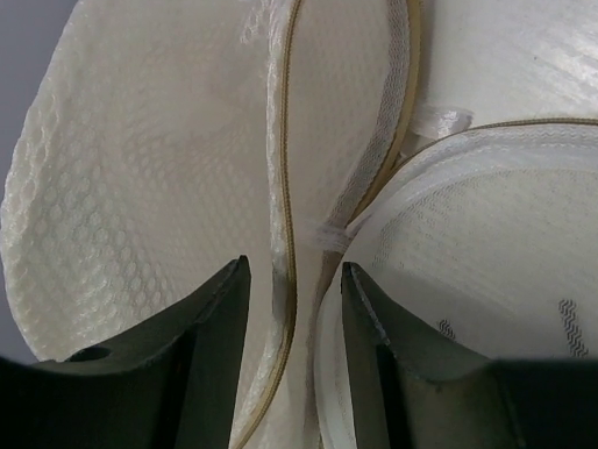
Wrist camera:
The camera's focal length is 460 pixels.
For the surface at <248, 355> and the surface at <118, 134>, which is farther from the camera? Answer: the surface at <248, 355>
what depth is the surface at <588, 198> at Answer: 11.1 centimetres
Find the depth of the surface at <304, 180>. Answer: 15.7 centimetres
The surface at <311, 323> nearer to the lens than the surface at <460, 137>? Yes or no? Answer: no
